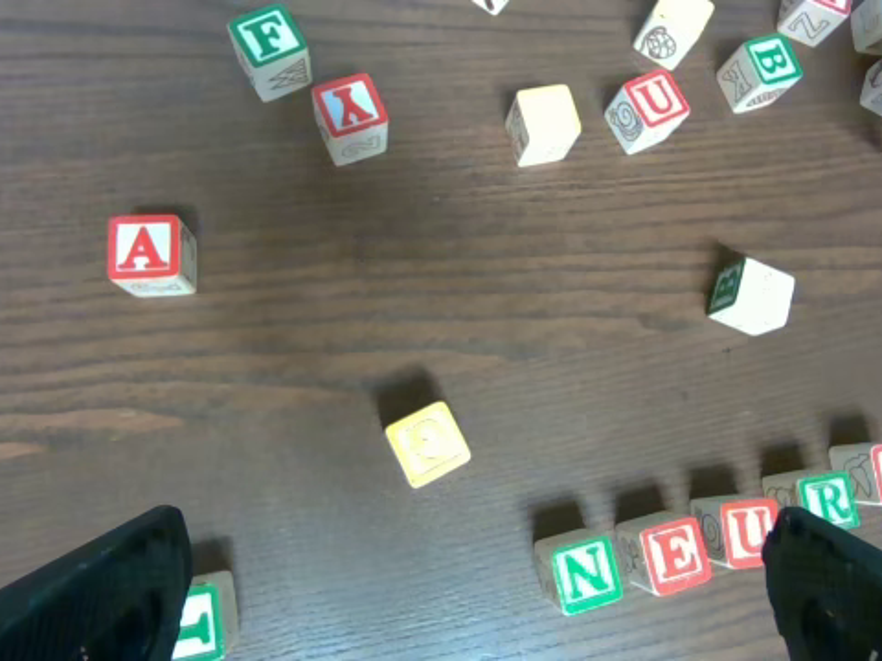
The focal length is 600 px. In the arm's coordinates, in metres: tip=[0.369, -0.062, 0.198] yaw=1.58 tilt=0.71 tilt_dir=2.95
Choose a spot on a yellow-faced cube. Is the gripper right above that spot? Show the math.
Yellow-faced cube: at (429, 447)
Where the gripper would land: (394, 497)
Offset right in the picture ≈ 0.012 m
Offset up in the picture ≈ 0.023 m
Picture right, in the arm's axes = (cos(yaw), sin(yaw)) = (cos(1.58), sin(1.58)) = (-0.009, 1.000)
Picture up, in the arm's axes = (-sin(yaw), cos(yaw)) = (-1.000, -0.009)
Move = offset right × picture right + offset up × picture up = 0.012 × (-0.009, 1.000) + 0.023 × (-1.000, -0.009) = (-0.023, 0.012) m
New position = tip + move = (0.369, -0.062) + (-0.023, 0.012) = (0.346, -0.050) m
Length of the move = √((-0.023)² + 0.012²) = 0.026 m
Lined up (within 0.02 m)? 0.026 ≥ 0.02, so no
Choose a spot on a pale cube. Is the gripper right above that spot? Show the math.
Pale cube: at (645, 112)
Where the gripper would land: (394, 497)
Offset right in the picture ≈ 0.125 m
Offset up in the picture ≈ 0.204 m
Picture right, in the arm's axes = (cos(yaw), sin(yaw)) = (cos(1.58), sin(1.58)) = (-0.009, 1.000)
Picture up, in the arm's axes = (-sin(yaw), cos(yaw)) = (-1.000, -0.009)
Move = offset right × picture right + offset up × picture up = 0.125 × (-0.009, 1.000) + 0.204 × (-1.000, -0.009) = (-0.205, 0.123) m
New position = tip + move = (0.369, -0.062) + (-0.205, 0.123) = (0.164, 0.061) m
Length of the move = √((-0.205)² + 0.123²) = 0.239 m
Lined up (within 0.02 m)? 0.239 ≥ 0.02, so no
